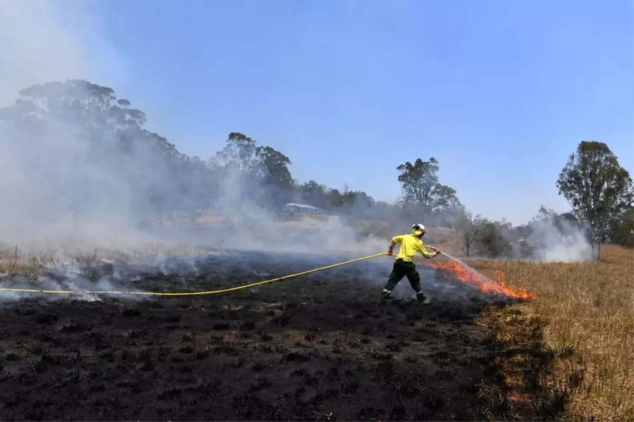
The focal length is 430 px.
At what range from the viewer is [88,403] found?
510 centimetres

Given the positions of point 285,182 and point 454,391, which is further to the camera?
point 285,182

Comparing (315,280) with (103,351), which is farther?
(315,280)

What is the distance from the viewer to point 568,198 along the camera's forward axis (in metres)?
38.1

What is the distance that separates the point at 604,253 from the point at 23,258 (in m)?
45.4

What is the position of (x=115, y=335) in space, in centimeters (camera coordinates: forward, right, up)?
(773, -363, -224)

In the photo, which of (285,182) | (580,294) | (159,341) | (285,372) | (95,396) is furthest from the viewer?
(285,182)

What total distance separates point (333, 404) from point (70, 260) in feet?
46.5

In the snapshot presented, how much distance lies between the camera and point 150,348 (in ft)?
23.2

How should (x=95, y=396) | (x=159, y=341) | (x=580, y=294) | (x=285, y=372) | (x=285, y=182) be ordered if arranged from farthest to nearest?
(x=285, y=182), (x=580, y=294), (x=159, y=341), (x=285, y=372), (x=95, y=396)

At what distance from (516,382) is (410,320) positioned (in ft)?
13.0

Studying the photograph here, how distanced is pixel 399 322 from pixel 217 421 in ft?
19.3

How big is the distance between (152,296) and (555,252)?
38.3 meters

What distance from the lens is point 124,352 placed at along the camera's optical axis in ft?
22.1

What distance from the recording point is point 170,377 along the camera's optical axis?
5918mm

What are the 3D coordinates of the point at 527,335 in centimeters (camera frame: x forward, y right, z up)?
(855, 418, -247)

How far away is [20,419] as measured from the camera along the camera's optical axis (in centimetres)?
469

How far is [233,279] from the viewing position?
50.6ft

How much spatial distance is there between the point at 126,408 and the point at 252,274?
11.9m

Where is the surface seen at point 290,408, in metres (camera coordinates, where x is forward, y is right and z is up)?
(5.17, -0.32, -2.37)

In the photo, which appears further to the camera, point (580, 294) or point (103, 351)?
point (580, 294)

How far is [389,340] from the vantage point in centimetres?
830

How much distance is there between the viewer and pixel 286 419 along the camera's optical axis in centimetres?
488
